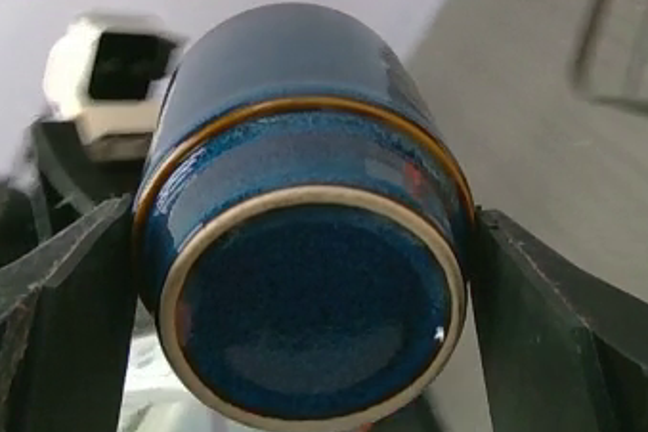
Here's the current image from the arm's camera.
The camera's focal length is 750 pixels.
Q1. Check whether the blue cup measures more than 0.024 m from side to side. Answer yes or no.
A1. Yes.

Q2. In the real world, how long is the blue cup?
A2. ~0.089 m.

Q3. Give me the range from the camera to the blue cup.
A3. ~0.113 m.

